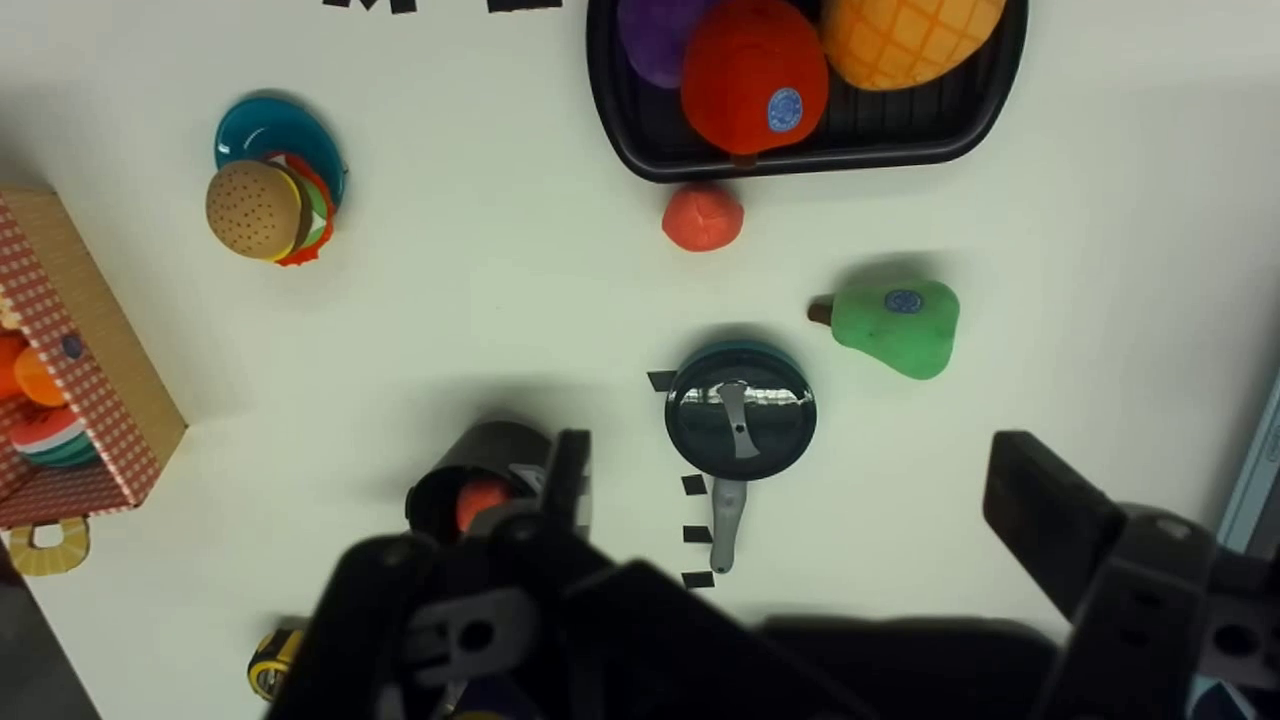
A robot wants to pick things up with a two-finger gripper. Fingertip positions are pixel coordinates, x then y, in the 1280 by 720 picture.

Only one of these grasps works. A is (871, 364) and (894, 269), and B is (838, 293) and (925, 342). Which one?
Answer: A

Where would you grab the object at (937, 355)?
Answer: [[873, 370], [931, 260]]

